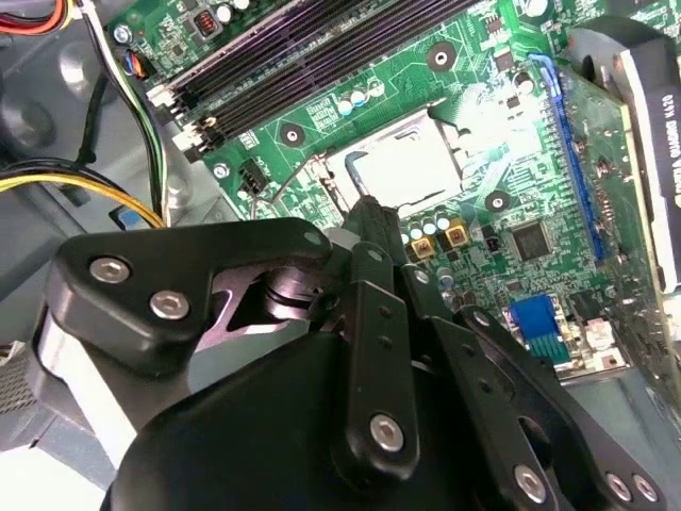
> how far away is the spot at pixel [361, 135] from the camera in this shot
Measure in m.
roughly 0.199 metres
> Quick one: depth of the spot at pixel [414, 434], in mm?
roughly 66 millimetres
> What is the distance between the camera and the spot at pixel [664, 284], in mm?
roughly 143 millimetres
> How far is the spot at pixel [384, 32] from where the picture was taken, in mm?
roughly 169 millimetres
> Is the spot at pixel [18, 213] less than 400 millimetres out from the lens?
yes
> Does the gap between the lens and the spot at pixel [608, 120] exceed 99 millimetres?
yes
